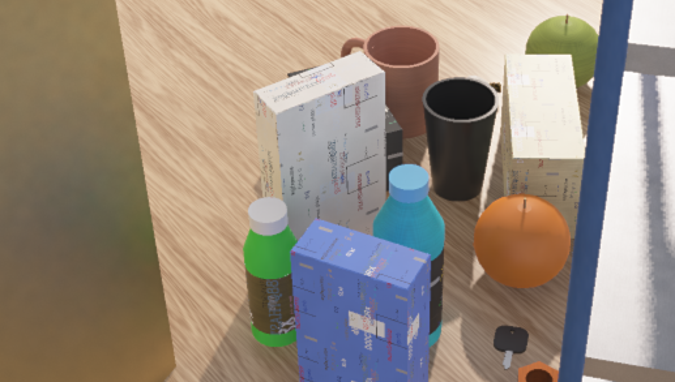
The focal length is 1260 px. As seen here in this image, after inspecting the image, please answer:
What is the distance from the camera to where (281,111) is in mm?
981

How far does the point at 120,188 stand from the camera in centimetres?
87.3

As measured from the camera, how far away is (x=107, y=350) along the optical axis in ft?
3.03

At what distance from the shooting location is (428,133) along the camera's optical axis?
1.13 meters

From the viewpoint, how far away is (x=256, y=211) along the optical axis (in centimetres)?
97.0

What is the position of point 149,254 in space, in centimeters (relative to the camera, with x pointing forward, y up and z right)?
(93.5, -4.7, -14.0)

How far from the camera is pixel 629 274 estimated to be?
0.77 meters

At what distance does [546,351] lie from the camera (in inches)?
40.47

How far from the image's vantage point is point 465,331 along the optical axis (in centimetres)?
104.7

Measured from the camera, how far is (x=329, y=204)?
1070 mm
